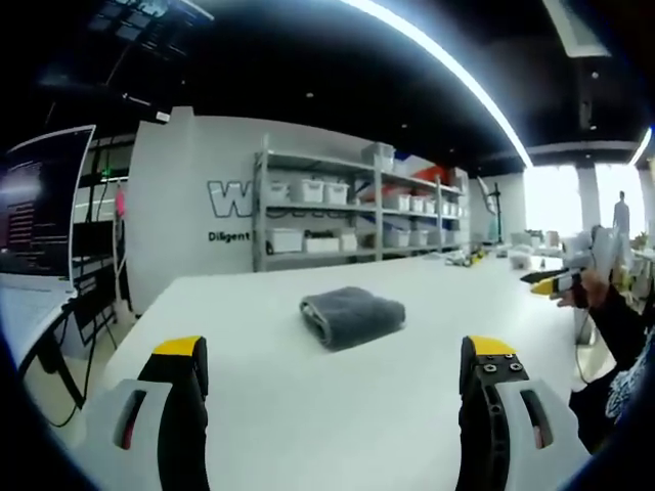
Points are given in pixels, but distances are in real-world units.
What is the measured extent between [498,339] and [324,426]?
0.353m

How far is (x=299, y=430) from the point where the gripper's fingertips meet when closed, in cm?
15.3

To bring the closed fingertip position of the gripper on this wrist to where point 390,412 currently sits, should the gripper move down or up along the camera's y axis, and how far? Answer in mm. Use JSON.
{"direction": "down", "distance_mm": 142}

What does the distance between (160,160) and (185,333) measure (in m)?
2.606

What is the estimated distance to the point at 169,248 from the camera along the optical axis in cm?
203.6

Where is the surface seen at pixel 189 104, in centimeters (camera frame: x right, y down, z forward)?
(-184.1, -181.6, 192.9)

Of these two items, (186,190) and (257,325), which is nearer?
(257,325)

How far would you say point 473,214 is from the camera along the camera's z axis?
17.373ft

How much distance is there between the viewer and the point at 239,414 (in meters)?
0.174

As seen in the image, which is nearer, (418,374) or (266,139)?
(418,374)

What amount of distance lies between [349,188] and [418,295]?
2841 millimetres

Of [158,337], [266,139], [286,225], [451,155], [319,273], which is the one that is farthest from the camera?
[451,155]

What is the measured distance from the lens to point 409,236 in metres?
3.451

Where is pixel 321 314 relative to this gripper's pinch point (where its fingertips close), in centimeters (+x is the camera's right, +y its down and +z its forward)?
(-1.5, 7.5, 25.3)

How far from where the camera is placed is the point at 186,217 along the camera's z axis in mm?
2172

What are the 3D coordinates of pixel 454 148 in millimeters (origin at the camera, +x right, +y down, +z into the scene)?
(2583, -2002, 3692)

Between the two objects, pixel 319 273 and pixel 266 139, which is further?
pixel 266 139

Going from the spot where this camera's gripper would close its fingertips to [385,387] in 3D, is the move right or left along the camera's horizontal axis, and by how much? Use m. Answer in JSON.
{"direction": "right", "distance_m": 0.074}

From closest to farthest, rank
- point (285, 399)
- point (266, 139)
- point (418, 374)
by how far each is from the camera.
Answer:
point (285, 399) < point (418, 374) < point (266, 139)

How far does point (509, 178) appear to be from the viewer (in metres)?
4.212

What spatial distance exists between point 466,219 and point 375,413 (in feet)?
18.044

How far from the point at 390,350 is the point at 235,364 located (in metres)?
0.259

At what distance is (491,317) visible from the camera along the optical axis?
1.307 feet

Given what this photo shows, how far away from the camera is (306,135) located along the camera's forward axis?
116.09 inches

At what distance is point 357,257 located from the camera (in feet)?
11.166

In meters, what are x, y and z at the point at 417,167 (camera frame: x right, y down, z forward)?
(1.833, -1.655, 4.193)

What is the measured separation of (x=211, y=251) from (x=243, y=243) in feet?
1.379
